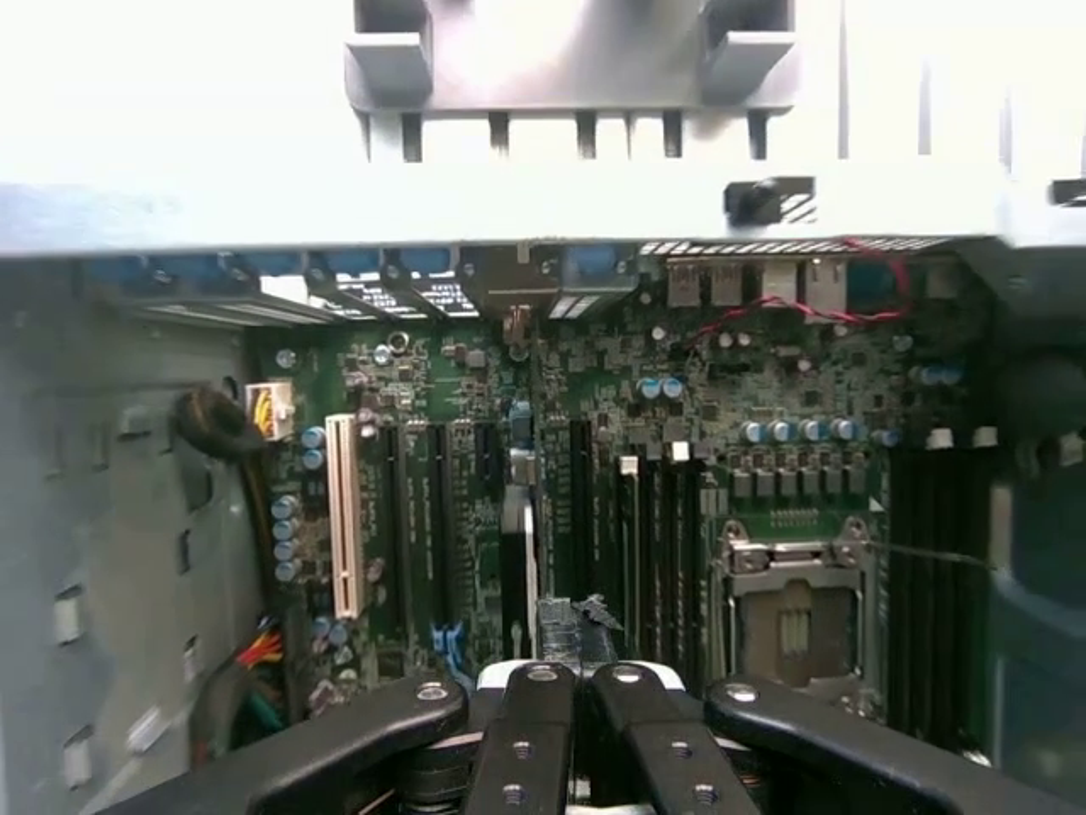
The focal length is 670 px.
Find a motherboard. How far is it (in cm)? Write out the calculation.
Location: (672, 457)
Edges: (272, 485), (890, 485)
Span in pixels = 890 - 272 = 618 px
Physical span ~ 27.4 cm
Distance = focal length * physical span / span in pixels = 670 * 27.4 / 618 = 29.7 cm
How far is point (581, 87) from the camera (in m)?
0.30
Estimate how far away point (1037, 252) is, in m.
0.16
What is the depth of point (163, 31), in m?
0.29
